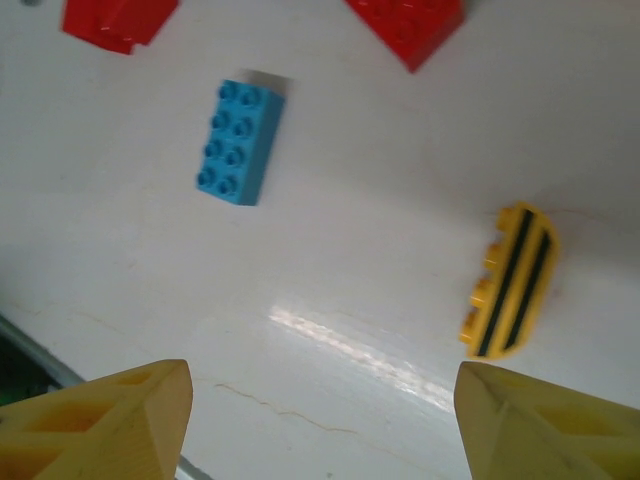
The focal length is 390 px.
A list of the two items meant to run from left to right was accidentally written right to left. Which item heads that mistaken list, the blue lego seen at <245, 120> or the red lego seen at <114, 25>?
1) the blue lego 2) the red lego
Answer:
1
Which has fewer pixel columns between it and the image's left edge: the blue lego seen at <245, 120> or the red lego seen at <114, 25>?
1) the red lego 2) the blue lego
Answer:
1
